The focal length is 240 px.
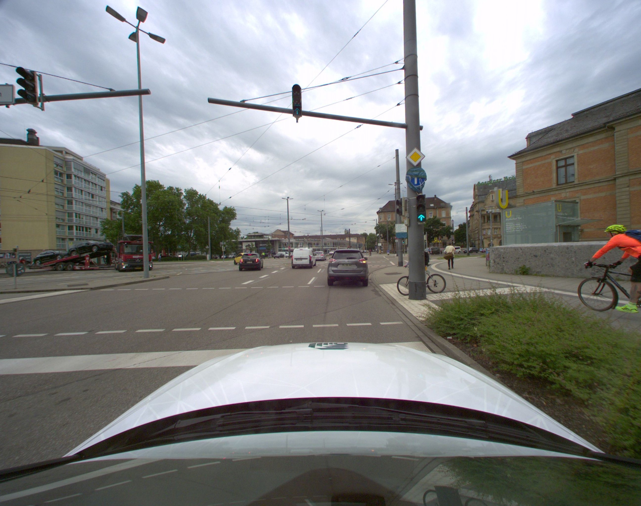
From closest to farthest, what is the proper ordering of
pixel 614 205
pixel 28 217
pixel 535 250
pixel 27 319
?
pixel 27 319
pixel 535 250
pixel 614 205
pixel 28 217

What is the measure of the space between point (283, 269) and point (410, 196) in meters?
14.4

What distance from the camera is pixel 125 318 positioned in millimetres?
5681

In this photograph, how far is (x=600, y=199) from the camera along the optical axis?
2045 cm

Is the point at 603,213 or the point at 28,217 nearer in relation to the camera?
the point at 603,213

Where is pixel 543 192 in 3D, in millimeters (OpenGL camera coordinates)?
(21587, 5775, -23678)

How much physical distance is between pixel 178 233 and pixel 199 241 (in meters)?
5.35

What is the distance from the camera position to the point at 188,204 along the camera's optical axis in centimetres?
6942

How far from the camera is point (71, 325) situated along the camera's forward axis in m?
5.24

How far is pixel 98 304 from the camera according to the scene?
729 centimetres

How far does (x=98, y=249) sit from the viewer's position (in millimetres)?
28461

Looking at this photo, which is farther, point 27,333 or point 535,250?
point 535,250

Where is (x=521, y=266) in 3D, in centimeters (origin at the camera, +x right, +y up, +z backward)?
(919, -71, -1119)

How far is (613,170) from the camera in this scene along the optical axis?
1979 centimetres

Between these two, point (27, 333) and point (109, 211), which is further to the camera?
point (109, 211)

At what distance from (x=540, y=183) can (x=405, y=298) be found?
26394 mm

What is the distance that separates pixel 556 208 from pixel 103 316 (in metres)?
23.7

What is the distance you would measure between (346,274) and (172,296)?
21.3 feet

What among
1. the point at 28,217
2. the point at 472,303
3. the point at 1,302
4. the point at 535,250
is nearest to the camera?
the point at 472,303

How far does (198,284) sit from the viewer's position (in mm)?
12127

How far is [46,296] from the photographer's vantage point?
8790 millimetres

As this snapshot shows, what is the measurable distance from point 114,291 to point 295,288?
23.9 ft

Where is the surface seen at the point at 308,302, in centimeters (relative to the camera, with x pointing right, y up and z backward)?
(-50, -153, -728)
